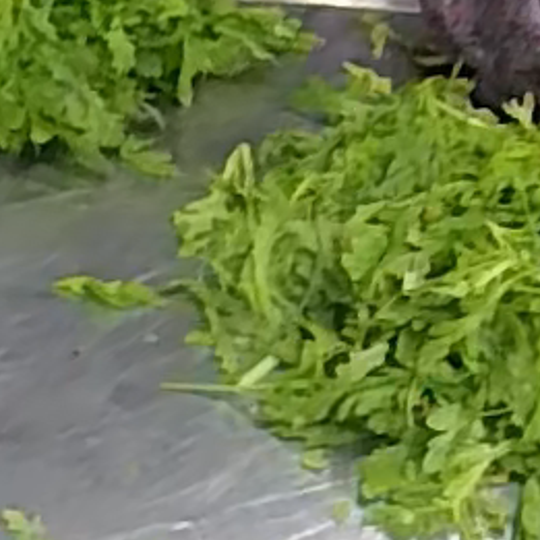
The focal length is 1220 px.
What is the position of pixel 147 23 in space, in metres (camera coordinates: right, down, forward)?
(-0.067, -0.137, 0.689)

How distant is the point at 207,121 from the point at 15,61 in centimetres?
13.1

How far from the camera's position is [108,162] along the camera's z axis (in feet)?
2.210

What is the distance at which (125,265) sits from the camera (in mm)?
614

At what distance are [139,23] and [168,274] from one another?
0.161 metres

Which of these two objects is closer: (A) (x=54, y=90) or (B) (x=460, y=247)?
(B) (x=460, y=247)

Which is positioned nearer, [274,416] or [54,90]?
[274,416]

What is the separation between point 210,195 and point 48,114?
3.77 inches

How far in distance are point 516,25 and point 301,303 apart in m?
0.218

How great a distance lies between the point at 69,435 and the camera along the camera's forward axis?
53.1cm

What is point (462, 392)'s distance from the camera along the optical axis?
51.4 cm

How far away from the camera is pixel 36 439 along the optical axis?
1.734ft

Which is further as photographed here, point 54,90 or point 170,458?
point 54,90

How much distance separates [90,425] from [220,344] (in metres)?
0.076

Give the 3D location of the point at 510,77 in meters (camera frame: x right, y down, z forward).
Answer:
(0.135, -0.109, 0.683)

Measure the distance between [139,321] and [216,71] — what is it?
0.728 feet

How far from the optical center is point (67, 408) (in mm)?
542

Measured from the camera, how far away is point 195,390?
1.825 ft

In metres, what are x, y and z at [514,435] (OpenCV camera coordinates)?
(0.105, 0.071, 0.517)

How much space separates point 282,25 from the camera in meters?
0.768

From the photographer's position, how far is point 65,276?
60.6 cm
